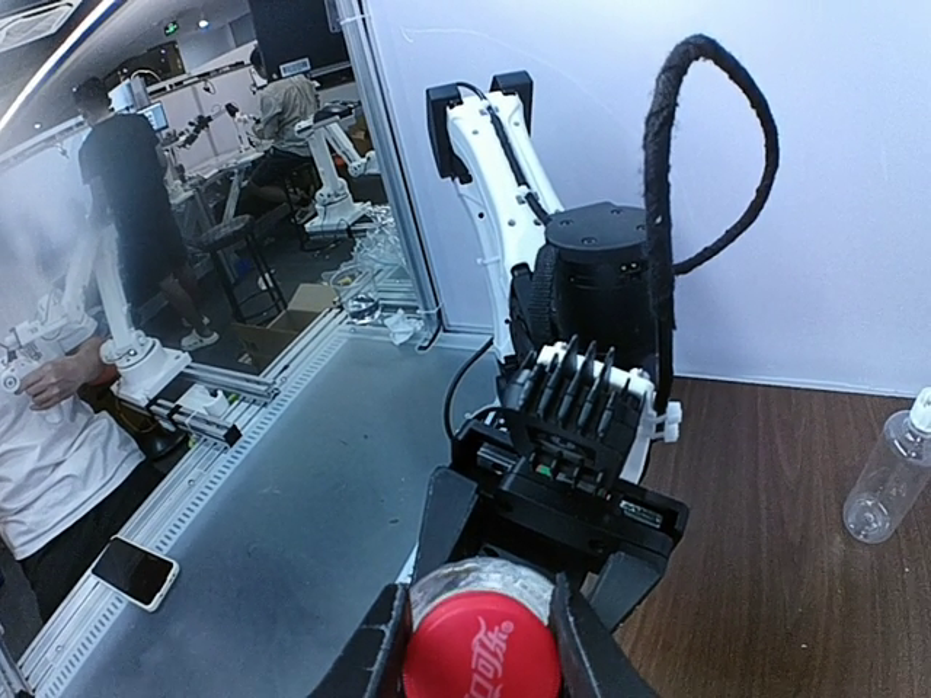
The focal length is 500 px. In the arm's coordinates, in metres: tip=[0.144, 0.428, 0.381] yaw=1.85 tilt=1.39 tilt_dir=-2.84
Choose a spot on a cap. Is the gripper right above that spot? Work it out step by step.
Cap: pixel (480, 643)
Going straight down, the gripper lands at: (480, 610)
Gap right in the picture ~ 0.002 m
Gap up in the picture ~ -0.011 m
Picture right, in the arm's axes = (cos(yaw), sin(yaw)) = (cos(1.85), sin(1.85)) = (-0.276, 0.961)
Picture up, in the arm's axes = (-sin(yaw), cos(yaw)) = (-0.961, -0.276)
Move = gap right * picture right + gap up * picture up = 0.002 * (-0.276, 0.961) + (-0.011) * (-0.961, -0.276) = (0.010, 0.005) m
Goal = tip + move = (0.144, 0.428) + (0.010, 0.005) = (0.154, 0.433) m
Distance to move = sqrt(0.010**2 + 0.005**2) = 0.011 m
Lined up (within 0.02 m)? 0.011 < 0.02, so yes
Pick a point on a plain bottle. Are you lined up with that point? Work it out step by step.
Plain bottle: pixel (896, 458)
Going straight down, the gripper lands at: (480, 610)
Gap right in the picture ~ 0.346 m
Gap up in the picture ~ 0.163 m
Picture right, in the arm's axes = (cos(yaw), sin(yaw)) = (cos(1.85), sin(1.85)) = (-0.276, 0.961)
Picture up, in the arm's axes = (-sin(yaw), cos(yaw)) = (-0.961, -0.276)
Move = gap right * picture right + gap up * picture up = 0.346 * (-0.276, 0.961) + 0.163 * (-0.961, -0.276) = (-0.252, 0.288) m
Goal = tip + move = (0.144, 0.428) + (-0.252, 0.288) = (-0.108, 0.716) m
Distance to move = sqrt((-0.252)**2 + 0.288**2) = 0.383 m
Lined up (within 0.02 m)? 0.383 >= 0.02, so no
